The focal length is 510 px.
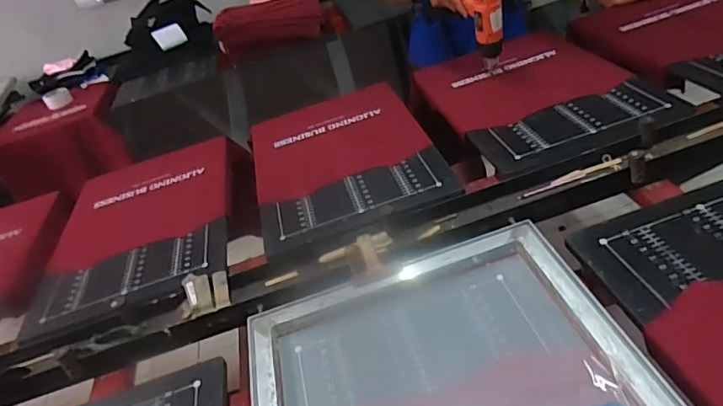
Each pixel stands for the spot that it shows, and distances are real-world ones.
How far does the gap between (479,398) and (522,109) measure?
0.707 metres

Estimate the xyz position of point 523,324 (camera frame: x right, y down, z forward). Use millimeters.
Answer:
(215, 161, 676)

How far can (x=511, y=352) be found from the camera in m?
0.658

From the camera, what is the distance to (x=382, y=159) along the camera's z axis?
1097mm

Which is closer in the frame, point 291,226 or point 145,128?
point 291,226

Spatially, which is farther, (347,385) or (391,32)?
(391,32)

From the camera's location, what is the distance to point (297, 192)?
3.568 feet

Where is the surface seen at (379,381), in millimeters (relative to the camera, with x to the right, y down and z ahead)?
(24, 239, 682)

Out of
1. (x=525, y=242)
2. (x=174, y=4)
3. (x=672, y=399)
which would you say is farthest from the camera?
(x=174, y=4)

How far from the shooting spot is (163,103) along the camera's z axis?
236.9 cm

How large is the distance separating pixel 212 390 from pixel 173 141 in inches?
78.55

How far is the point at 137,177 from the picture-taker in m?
1.311

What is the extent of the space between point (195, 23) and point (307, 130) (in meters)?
1.049

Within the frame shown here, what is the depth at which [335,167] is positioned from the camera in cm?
113.0

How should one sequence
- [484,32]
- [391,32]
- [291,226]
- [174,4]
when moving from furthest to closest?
[391,32]
[174,4]
[484,32]
[291,226]

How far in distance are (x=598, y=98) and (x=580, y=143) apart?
0.580 ft

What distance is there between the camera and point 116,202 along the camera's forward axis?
1254 millimetres

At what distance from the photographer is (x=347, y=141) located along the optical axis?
3.935ft

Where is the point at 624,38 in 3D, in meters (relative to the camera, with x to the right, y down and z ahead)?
(0.655, -0.410, 1.271)

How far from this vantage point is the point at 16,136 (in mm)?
1694

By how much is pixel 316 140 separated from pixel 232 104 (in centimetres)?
134.5

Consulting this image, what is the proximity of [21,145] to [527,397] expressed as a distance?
5.884 feet

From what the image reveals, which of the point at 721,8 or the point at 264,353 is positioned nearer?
the point at 264,353
